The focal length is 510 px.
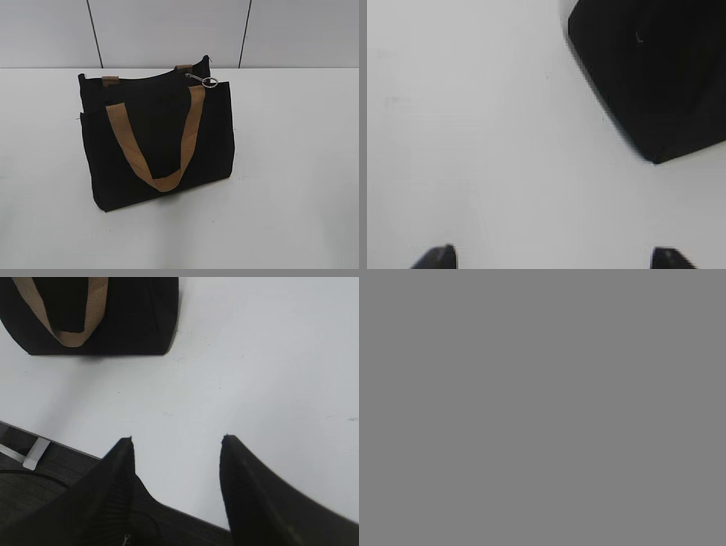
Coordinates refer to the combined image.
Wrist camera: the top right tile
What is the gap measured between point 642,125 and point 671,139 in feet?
0.102

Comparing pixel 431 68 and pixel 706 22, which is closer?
pixel 706 22

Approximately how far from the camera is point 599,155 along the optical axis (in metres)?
0.411

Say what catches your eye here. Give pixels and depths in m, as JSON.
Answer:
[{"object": "bag", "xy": [677, 40], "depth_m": 0.339}]

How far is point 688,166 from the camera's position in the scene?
41.7 centimetres

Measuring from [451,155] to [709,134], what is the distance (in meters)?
0.199

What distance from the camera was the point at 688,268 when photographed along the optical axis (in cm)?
10.5

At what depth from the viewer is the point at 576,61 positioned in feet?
1.518

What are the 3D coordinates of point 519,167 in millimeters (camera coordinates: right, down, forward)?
(-21, 26, 394)

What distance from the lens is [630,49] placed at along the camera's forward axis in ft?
1.258

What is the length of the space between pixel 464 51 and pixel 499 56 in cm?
3.0

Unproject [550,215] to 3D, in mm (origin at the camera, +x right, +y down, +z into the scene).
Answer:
(3, 60, 377)

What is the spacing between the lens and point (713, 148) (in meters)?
0.431

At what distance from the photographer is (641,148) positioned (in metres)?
0.411

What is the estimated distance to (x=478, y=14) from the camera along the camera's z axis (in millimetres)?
477

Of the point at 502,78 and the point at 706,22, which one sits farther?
the point at 502,78

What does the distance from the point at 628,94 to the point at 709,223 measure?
0.387ft
